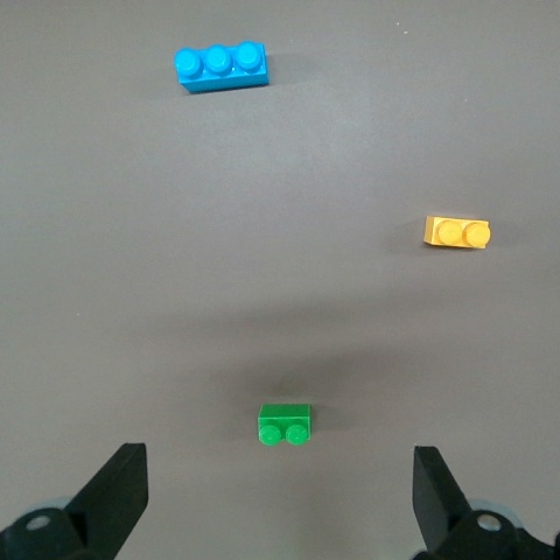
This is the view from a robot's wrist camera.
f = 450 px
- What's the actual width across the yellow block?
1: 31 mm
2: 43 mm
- 1
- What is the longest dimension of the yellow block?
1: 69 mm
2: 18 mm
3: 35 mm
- 1
